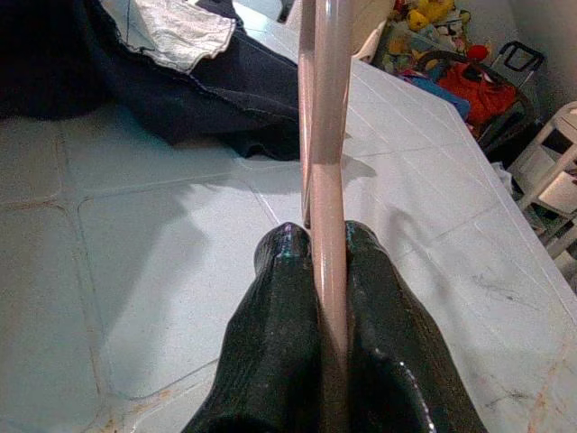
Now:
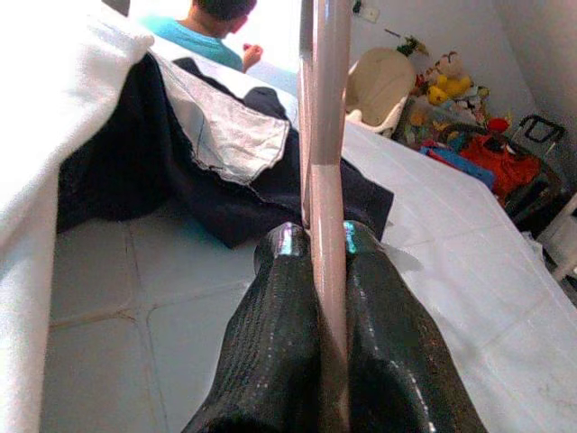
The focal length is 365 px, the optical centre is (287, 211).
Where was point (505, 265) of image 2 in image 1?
[461, 178]
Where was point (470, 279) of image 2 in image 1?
[424, 188]
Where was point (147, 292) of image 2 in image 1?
[79, 185]
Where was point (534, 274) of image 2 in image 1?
[489, 187]
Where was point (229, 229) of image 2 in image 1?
[169, 129]
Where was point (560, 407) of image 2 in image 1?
[490, 290]
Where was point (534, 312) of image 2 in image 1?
[482, 217]
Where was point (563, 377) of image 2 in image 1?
[498, 268]
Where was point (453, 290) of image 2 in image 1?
[405, 197]
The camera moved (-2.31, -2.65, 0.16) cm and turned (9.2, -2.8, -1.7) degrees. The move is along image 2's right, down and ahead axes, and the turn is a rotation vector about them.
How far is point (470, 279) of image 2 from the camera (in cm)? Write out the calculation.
Same point in image 1: (424, 188)
Lens distortion: small
Without the rotation = (424, 188) rotated by (-9.2, 2.8, 1.7) degrees = (445, 251)
Shift in y = 251 - 279 = -28 px
Pixels from centre = 251 - 211 = 40 px
Depth = (focal length × move down - pixels from centre × move ahead) / shift = (365 × (-2.65) - 40 × 0.16) / (-28) = (-967.25 - 6.4) / (-28) = -973.65 / (-28) = 34.8 cm
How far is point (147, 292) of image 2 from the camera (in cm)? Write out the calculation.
Same point in image 1: (79, 185)
Lens distortion: small
Without the rotation = (79, 185) rotated by (-9.2, 2.8, 1.7) degrees = (102, 238)
Shift in y = 238 - 292 = -54 px
Pixels from centre = 238 - 211 = 27 px
Depth = (focal length × move down - pixels from centre × move ahead) / shift = (365 × (-2.65) - 27 × 0.16) / (-54) = (-967.25 - 4.32) / (-54) = -971.57 / (-54) = 18.0 cm
